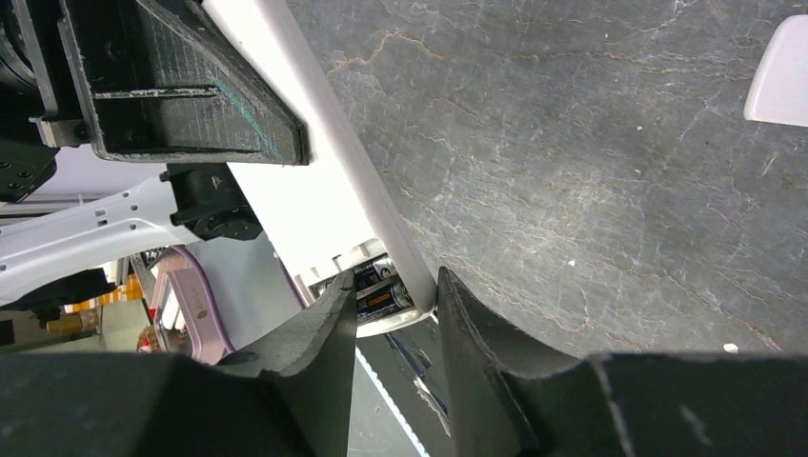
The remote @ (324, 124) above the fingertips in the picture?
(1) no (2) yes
(2)
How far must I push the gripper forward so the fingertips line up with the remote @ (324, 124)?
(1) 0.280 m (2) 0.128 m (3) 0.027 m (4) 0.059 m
(3)
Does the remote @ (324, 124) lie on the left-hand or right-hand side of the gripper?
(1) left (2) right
(1)
